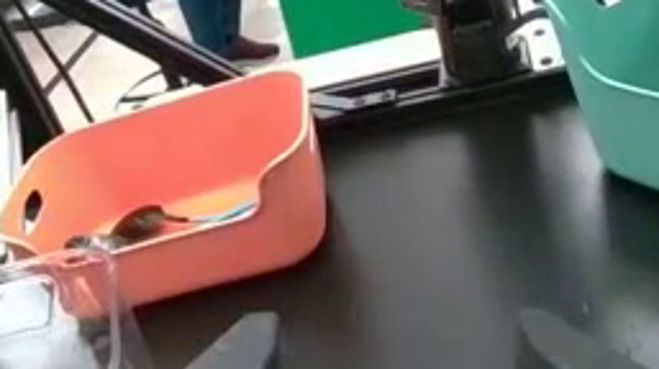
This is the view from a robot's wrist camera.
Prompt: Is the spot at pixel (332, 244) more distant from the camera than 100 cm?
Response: No

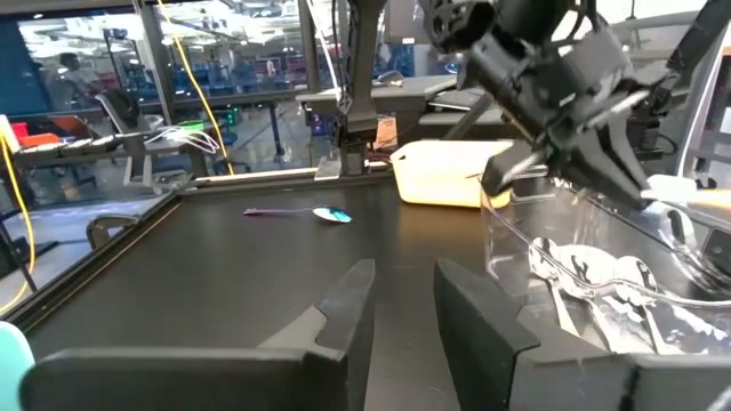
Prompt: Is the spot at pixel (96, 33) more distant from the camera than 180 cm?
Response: Yes

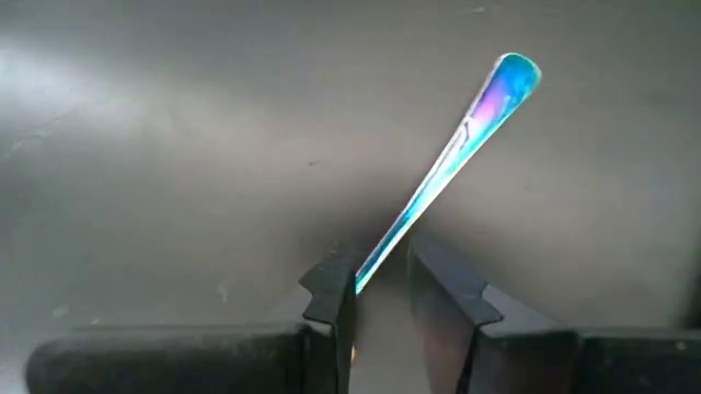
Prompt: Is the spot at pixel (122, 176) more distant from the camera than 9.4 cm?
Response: Yes

